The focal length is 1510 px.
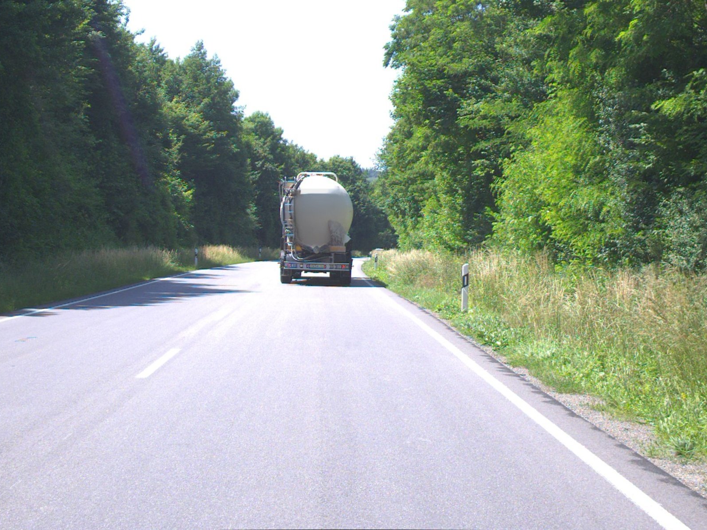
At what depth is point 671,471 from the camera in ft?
34.0

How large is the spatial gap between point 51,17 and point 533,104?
1830cm

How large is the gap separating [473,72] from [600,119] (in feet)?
76.0

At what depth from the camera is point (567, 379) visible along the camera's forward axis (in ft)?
54.6

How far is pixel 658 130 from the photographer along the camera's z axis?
94.0 feet

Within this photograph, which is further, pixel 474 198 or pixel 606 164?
pixel 474 198

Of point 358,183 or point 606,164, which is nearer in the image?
point 606,164

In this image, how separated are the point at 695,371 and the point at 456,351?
642cm

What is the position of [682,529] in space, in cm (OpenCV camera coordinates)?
(177, 141, 814)

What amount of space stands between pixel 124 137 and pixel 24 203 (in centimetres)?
2956

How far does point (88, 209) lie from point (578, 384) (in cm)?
5325

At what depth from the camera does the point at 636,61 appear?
30773mm

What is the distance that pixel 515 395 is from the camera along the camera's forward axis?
14.9 metres

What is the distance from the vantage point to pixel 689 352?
14590 millimetres

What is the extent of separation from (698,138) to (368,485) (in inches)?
643

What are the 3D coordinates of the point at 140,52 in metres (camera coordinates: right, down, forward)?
(-11.22, -11.11, 79.45)

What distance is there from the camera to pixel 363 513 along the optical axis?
27.9ft

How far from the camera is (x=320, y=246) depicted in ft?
169

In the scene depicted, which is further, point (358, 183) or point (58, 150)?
point (58, 150)

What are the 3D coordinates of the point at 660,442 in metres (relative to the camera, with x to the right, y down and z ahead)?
(2.41, 1.39, 11.93)

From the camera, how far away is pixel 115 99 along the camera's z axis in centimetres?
7970

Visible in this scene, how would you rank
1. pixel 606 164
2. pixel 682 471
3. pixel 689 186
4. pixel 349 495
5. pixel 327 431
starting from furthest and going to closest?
pixel 606 164, pixel 689 186, pixel 327 431, pixel 682 471, pixel 349 495

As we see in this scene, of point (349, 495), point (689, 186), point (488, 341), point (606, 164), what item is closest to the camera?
point (349, 495)
